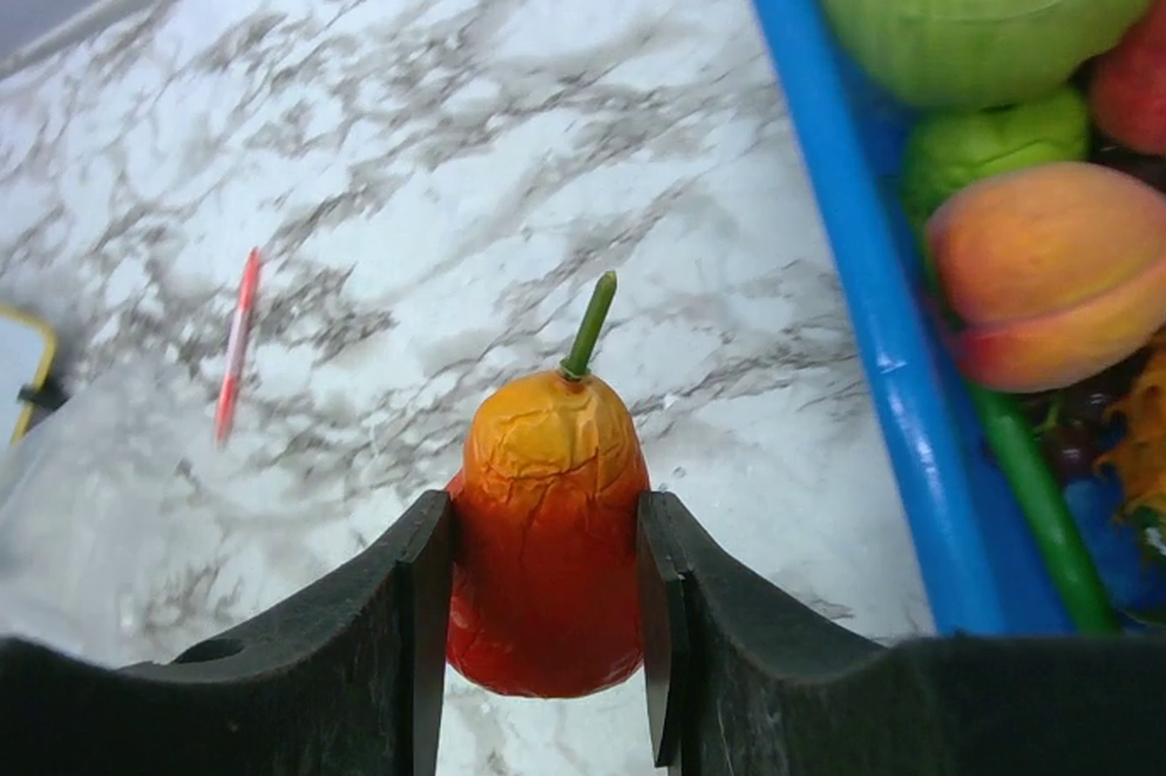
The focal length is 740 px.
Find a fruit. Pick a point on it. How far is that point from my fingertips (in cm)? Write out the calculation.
Where the fingertips would meet: pixel (551, 502), depth ~ 14.9 cm
Fruit: pixel (1066, 249), depth ~ 20.8 cm
Ahead = object depth - fingertip depth = 20.8 - 14.9 = 5.9 cm
Right of the fingertips ~ 14.5 cm
Down from the fingertips ~ -6.5 cm
Total distance = sqrt(ahead**2 + right**2 + down**2) = sqrt(5.9**2 + 14.5**2 + (-6.5)**2) = 17.0 cm
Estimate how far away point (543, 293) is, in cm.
41.3
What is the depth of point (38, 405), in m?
0.585
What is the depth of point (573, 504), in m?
0.133
